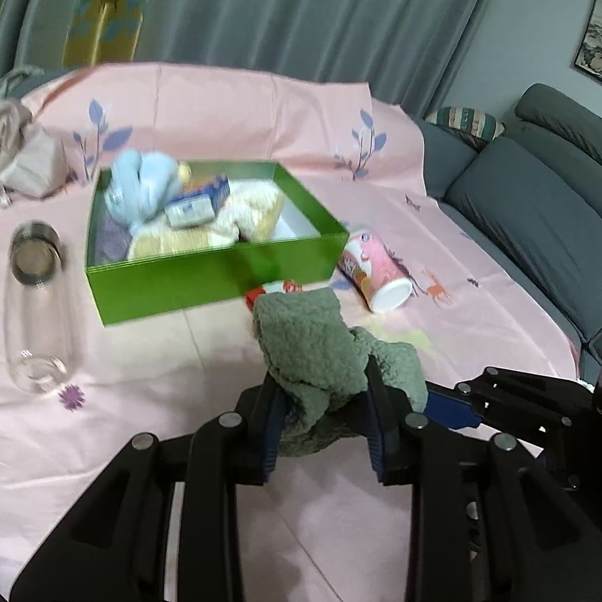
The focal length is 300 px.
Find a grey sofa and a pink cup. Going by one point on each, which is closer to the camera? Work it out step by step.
Grey sofa: at (567, 206), depth ≈ 66.1 cm
Pink cup: at (377, 269), depth ≈ 33.0 cm
Comparison: 33.0 < 66.1
Closer: pink cup
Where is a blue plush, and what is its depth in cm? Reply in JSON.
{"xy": [143, 182], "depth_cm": 24.1}
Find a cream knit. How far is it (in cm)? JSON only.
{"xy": [239, 211], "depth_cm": 28.5}
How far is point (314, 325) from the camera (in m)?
0.09
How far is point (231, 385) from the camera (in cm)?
22.2
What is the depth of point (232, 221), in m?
0.27
